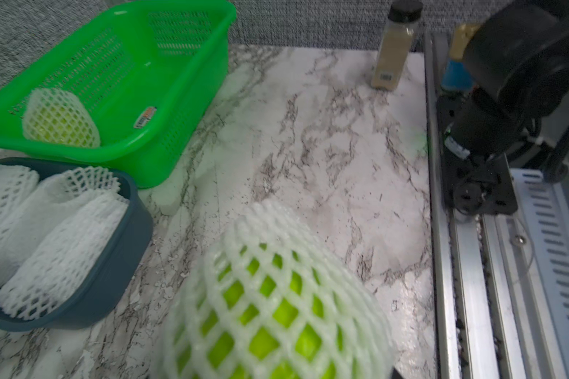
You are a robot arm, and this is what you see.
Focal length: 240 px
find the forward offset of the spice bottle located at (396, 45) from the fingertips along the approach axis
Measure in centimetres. 35.3
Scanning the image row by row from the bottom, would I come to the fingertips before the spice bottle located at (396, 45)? yes
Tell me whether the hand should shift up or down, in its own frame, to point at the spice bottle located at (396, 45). up
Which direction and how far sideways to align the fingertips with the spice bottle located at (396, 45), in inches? right by 7.3
